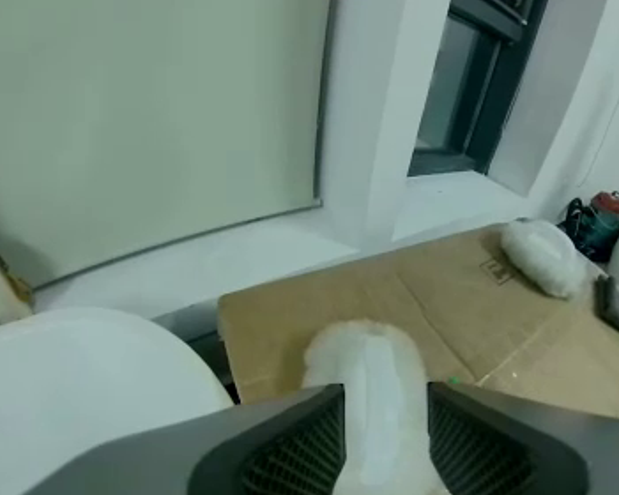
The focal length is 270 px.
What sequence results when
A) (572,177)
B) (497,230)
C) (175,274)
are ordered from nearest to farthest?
(497,230), (175,274), (572,177)

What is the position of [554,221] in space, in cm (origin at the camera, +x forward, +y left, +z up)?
(140.0, -174.0, 21.8)

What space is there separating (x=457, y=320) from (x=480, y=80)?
46.09 inches

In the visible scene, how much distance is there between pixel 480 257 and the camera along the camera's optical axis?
41.2cm

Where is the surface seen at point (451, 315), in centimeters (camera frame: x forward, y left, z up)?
(32.2, -19.1, -9.5)

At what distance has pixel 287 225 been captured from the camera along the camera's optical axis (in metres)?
0.68

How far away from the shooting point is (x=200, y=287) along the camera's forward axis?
54.1cm

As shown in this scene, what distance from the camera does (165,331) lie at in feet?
1.19

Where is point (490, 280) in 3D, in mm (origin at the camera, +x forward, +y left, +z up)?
(369, -295, -54)

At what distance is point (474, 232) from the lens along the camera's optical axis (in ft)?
1.54

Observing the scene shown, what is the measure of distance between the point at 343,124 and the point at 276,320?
0.40 metres

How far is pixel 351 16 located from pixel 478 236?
491mm

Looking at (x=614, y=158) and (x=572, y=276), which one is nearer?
(x=572, y=276)

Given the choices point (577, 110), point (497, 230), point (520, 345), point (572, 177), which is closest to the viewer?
point (520, 345)

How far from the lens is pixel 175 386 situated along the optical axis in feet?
1.06

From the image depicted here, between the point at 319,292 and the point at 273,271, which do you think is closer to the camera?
the point at 319,292

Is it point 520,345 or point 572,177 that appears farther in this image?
point 572,177

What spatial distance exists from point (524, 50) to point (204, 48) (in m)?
1.12

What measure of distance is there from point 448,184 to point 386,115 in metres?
0.64

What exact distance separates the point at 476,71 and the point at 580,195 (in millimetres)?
1580

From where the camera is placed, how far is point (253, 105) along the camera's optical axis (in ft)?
1.65

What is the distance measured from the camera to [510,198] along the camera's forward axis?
0.88 m

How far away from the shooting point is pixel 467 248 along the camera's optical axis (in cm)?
43.0
